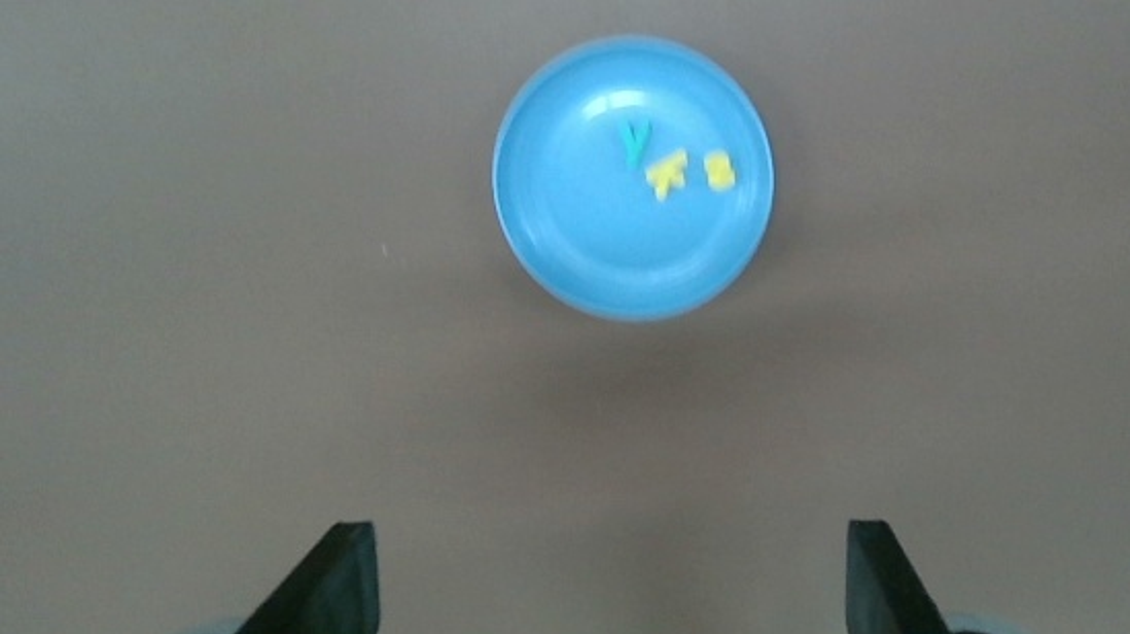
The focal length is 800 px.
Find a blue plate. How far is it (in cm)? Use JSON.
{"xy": [632, 161], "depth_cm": 57.5}
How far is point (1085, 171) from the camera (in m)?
0.584
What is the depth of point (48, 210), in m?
0.592
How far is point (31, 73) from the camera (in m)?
0.571
